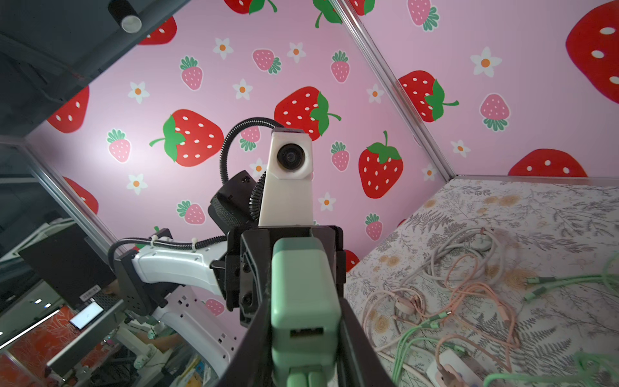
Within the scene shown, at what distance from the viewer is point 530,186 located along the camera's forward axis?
500 mm

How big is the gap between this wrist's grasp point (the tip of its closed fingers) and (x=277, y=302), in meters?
0.02

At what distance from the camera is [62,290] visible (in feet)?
2.24

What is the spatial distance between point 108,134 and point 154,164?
15.4cm

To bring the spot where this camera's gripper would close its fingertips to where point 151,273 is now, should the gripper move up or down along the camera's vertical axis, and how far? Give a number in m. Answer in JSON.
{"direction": "down", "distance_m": 0.083}

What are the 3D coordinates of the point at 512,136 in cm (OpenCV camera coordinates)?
(50.6, -12.0, 53.0)

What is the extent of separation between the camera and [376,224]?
0.79 m

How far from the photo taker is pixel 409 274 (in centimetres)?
52.4

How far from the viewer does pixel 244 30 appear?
695mm

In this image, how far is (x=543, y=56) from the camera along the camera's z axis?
0.40m

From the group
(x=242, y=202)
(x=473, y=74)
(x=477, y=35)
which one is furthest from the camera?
(x=473, y=74)

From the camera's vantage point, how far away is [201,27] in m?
0.68

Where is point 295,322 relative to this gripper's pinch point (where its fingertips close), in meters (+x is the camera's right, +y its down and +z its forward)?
(-0.002, -0.007, -0.019)

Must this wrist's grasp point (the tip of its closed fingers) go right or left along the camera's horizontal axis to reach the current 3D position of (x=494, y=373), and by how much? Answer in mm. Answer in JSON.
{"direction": "right", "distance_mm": 261}

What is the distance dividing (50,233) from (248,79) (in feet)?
2.60

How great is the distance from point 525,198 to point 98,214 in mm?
1163

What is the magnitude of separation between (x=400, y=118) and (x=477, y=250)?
18.97 inches

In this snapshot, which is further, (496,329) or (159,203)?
(159,203)

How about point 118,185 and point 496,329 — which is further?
point 118,185

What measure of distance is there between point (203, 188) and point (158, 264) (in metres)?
0.39

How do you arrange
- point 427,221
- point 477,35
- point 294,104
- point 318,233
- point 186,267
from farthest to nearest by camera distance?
1. point 294,104
2. point 427,221
3. point 477,35
4. point 186,267
5. point 318,233

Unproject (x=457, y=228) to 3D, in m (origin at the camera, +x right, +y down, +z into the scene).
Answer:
(0.387, 0.095, 0.553)

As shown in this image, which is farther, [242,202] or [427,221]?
[427,221]

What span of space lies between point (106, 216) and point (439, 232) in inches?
39.14

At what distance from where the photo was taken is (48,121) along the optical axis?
64.6 cm

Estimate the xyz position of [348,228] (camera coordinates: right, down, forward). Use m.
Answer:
(0.152, 0.133, 0.782)

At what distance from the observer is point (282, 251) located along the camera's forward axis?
102 mm
